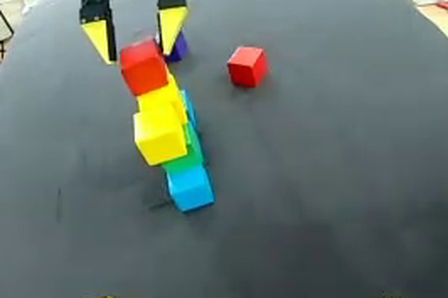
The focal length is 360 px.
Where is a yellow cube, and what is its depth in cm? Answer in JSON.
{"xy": [159, 133], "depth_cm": 24.3}
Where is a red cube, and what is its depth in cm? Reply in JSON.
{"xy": [145, 71], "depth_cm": 25.0}
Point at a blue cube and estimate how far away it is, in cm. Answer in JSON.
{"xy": [189, 186], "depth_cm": 28.6}
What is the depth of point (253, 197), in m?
0.307
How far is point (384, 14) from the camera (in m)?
0.423
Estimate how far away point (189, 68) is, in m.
0.416
